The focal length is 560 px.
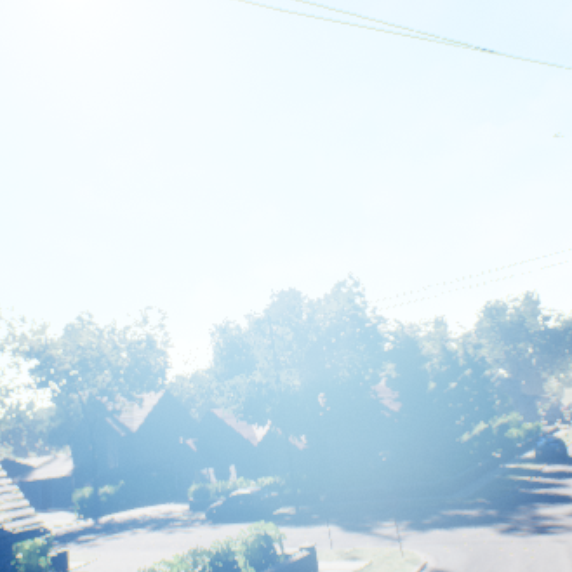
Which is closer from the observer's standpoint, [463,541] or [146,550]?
[463,541]

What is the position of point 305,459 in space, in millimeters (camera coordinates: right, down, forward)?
(1433, 14809, 48334)

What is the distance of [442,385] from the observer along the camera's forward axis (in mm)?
40493

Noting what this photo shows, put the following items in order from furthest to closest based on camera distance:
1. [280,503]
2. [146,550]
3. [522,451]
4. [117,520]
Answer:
1. [522,451]
2. [117,520]
3. [280,503]
4. [146,550]

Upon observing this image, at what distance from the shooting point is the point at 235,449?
52451 mm

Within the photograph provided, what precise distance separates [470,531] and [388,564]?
17.7ft

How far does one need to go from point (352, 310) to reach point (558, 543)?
19.4 m

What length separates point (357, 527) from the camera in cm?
2681

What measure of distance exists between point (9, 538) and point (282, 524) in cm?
1944

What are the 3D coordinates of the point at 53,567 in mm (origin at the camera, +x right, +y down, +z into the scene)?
(-10512, 12620, 24966)

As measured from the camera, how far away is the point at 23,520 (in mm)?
14302

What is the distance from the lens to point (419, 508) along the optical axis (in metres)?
30.0

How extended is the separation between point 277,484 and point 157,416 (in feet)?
90.5

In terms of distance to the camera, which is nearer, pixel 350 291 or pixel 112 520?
pixel 350 291

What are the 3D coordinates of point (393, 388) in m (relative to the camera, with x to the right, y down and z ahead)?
(6.97, 6.78, 37.64)

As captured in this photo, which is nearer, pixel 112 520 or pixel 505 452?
pixel 112 520

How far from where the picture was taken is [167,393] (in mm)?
64675

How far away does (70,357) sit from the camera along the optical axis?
52.0 meters

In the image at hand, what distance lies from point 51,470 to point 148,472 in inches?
591

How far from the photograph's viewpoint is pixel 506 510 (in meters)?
26.2

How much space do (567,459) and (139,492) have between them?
37.0 metres

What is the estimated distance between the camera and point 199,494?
41952 mm

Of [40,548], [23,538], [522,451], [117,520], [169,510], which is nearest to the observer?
[23,538]
